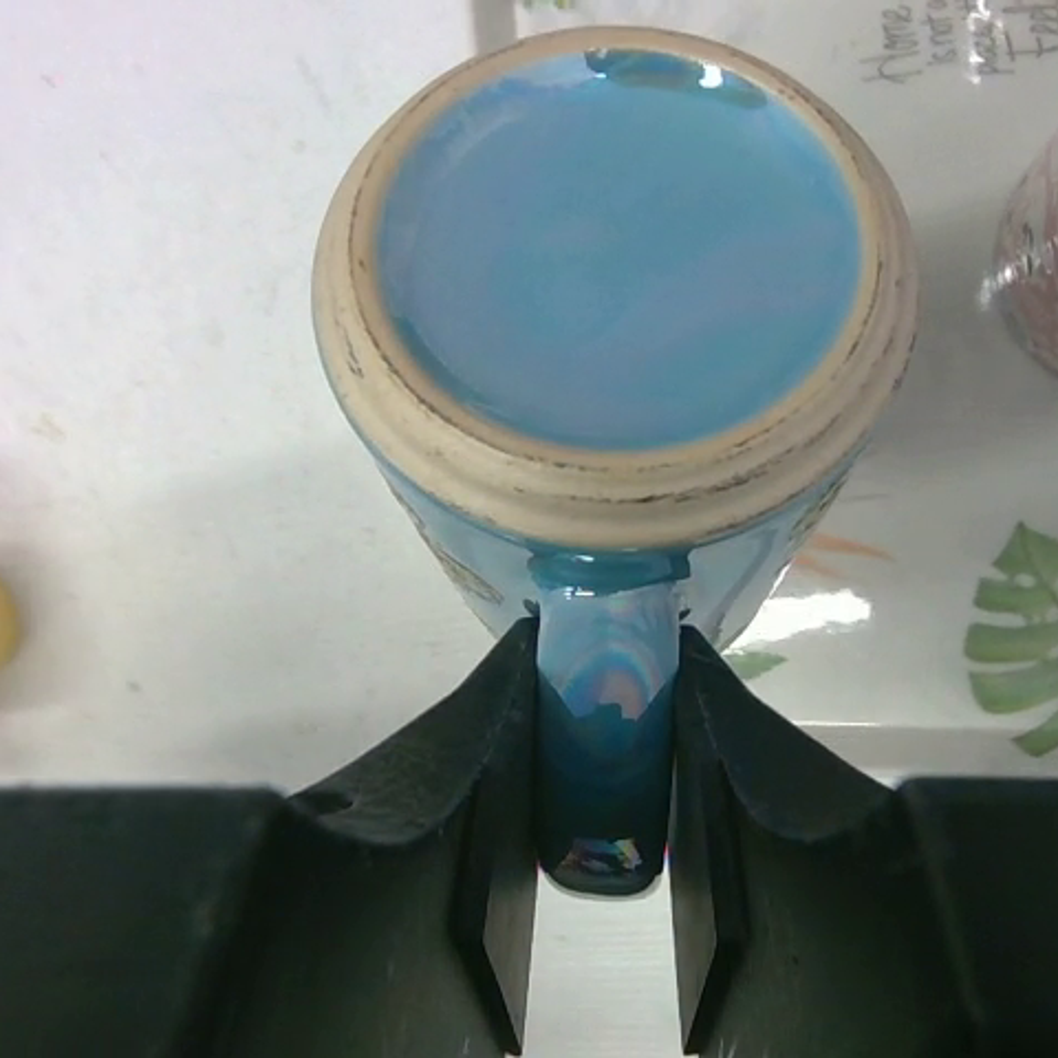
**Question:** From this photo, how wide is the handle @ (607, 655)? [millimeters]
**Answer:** 17 mm, roughly.

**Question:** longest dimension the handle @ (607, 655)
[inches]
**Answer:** I'd guess 1.8 in.

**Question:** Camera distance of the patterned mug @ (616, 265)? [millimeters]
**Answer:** It's roughly 109 mm from the lens.

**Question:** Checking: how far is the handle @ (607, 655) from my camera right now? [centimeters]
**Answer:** Around 11.2 cm.

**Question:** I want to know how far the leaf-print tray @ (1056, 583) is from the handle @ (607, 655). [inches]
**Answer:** approx 8.5 in

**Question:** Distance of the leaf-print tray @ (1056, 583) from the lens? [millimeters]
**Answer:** Approximately 276 mm.

